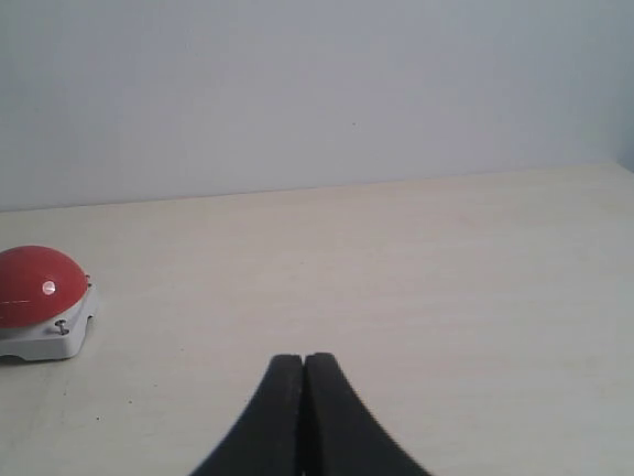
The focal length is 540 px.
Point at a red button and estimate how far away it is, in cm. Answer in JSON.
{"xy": [26, 288], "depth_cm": 41.8}
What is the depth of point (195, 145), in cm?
65.3
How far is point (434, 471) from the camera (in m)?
0.325
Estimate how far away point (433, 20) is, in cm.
59.1
